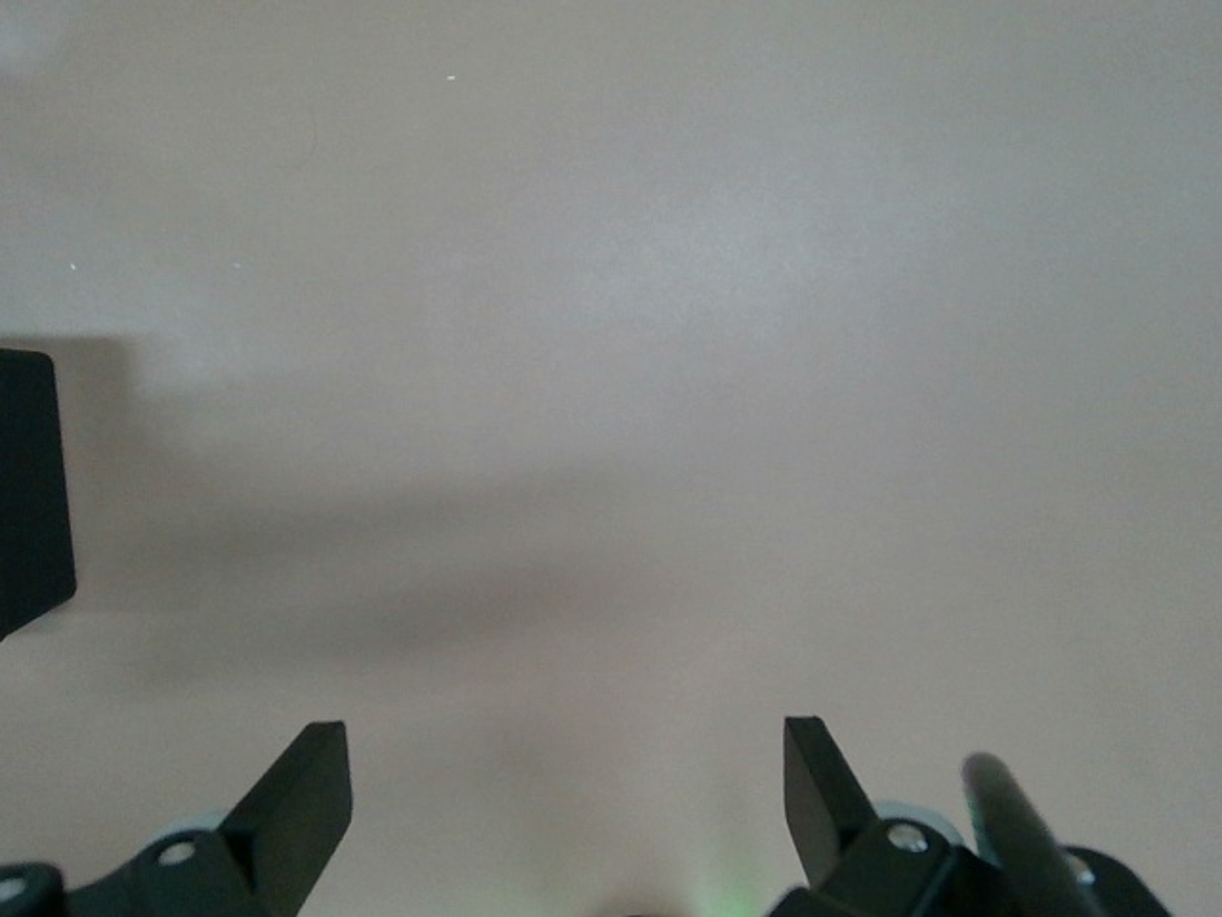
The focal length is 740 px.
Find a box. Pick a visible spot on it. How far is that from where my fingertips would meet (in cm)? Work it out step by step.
Where the fingertips would meet: at (567, 730), depth ≈ 16.4 cm
Box: at (27, 486), depth ≈ 60.1 cm
Forward = object depth - fingertip depth = 60.1 - 16.4 = 43.7 cm
Right of the fingertips ≈ -47.3 cm
Down from the fingertips ≈ -3.9 cm
Straight-line distance = sqrt(forward^2 + right^2 + down^2) = sqrt(43.7^2 + (-47.3)^2 + (-3.9)^2) = 64.5 cm
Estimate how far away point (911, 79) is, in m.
0.611
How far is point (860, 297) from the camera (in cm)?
63.7
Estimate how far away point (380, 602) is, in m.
0.678
